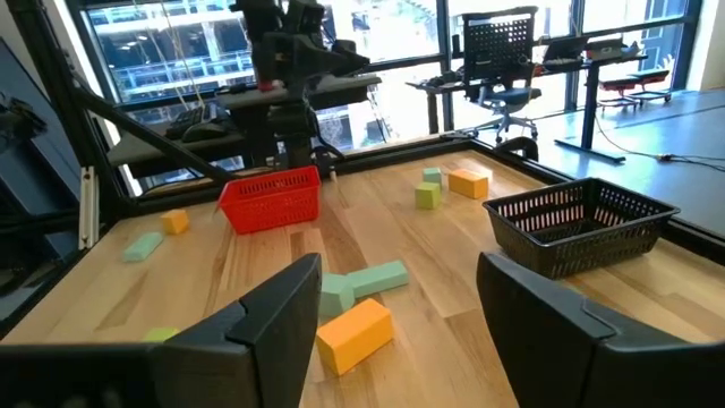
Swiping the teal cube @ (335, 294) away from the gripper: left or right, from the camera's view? left
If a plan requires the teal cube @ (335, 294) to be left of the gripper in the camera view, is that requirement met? yes
